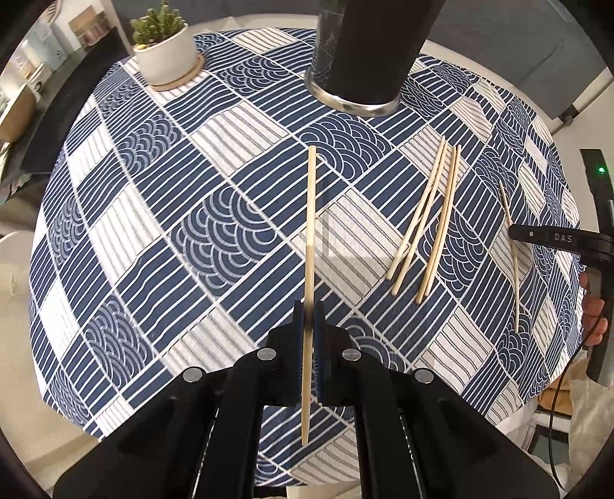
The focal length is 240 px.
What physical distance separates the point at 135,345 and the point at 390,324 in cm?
21.7

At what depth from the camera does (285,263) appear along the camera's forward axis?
17.9 cm

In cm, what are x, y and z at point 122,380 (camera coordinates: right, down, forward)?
(-16.8, 12.0, 14.1)

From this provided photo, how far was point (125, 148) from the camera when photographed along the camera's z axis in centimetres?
18.8

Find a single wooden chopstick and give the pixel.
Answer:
(310,230)

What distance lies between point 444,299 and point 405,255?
57mm

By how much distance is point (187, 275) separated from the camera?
0.170 m

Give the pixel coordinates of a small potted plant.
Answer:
[164, 49]

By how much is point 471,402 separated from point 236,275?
0.874ft

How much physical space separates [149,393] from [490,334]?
0.334 metres

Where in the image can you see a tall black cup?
[364, 49]

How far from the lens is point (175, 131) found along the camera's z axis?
0.196m

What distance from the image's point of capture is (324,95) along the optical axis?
0.695 ft

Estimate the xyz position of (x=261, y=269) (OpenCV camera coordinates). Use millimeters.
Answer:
(-33, 15, 176)

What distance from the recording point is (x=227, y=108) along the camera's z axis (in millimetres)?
206

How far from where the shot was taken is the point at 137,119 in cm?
19.8

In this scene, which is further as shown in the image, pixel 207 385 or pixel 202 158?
pixel 202 158

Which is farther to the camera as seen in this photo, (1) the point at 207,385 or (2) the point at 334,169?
(2) the point at 334,169

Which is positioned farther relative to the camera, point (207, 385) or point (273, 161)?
point (273, 161)

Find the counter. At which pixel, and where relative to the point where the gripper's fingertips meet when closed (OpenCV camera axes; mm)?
(115, 237), offset (-178, -46, 38)

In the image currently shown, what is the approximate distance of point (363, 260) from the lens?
0.184 meters
